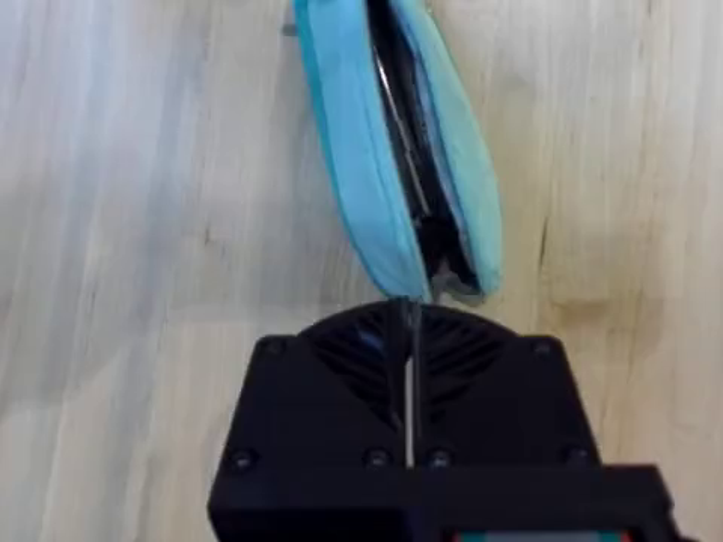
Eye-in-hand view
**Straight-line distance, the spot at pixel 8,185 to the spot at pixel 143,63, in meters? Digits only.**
0.113

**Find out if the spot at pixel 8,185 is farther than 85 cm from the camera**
No

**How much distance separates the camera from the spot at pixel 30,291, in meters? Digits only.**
0.354

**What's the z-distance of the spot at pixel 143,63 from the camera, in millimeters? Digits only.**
360

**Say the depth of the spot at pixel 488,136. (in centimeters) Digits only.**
34.9

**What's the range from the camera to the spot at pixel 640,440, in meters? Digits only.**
0.335

